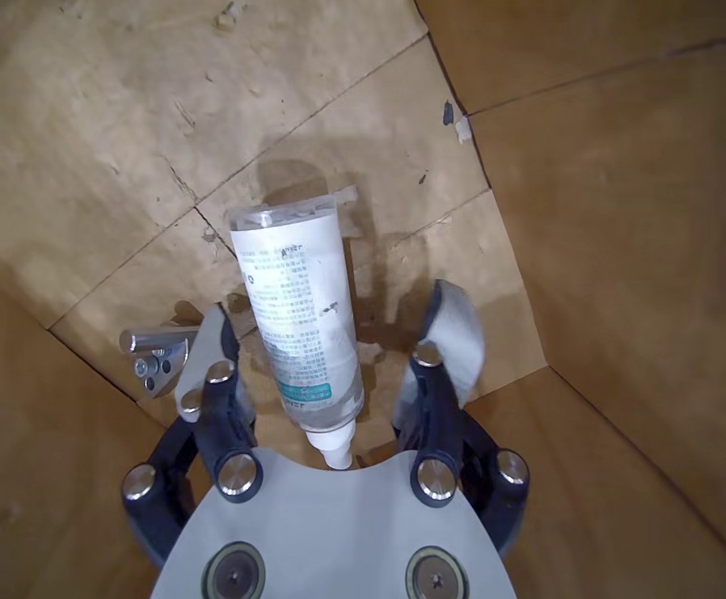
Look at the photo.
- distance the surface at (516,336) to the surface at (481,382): 3.5 centimetres
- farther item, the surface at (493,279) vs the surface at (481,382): the surface at (481,382)
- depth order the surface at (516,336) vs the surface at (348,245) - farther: the surface at (516,336)
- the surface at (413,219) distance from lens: 11.7 centimetres
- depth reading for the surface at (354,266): 12.5 centimetres
